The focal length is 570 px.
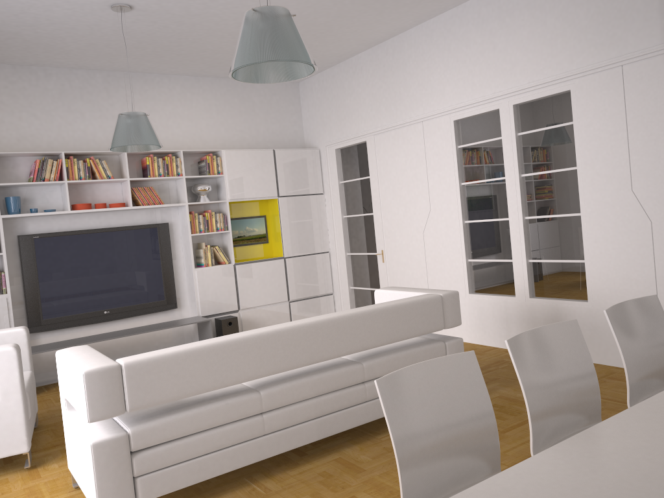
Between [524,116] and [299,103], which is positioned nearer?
[524,116]

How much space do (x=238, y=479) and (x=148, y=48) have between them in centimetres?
474

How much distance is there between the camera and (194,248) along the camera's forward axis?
739 cm

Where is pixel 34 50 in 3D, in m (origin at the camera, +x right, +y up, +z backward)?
(-3.08, 1.93, -5.95)

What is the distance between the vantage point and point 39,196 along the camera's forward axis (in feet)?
21.0

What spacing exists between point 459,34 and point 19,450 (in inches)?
207

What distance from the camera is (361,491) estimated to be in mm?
3081

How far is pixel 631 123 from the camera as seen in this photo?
453cm

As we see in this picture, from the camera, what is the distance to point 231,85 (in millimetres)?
7837

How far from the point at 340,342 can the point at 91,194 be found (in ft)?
14.3

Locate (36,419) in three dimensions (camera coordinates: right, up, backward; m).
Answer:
(-2.38, -1.47, -4.63)

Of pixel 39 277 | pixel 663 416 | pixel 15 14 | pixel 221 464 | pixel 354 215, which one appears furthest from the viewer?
pixel 354 215

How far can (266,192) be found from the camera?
25.1ft

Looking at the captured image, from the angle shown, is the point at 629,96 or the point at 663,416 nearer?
the point at 663,416

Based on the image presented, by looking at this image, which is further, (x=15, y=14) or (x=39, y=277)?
(x=39, y=277)

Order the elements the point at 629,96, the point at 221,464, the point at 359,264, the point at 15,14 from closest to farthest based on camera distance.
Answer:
the point at 221,464
the point at 629,96
the point at 15,14
the point at 359,264

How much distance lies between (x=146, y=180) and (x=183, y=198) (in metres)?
0.49

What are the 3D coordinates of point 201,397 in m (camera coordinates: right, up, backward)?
(-0.74, -0.92, -3.29)

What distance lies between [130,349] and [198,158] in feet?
8.29

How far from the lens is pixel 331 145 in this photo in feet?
25.9

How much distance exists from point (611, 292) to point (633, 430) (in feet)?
10.9

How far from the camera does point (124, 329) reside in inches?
259

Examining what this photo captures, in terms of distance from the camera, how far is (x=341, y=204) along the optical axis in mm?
7881
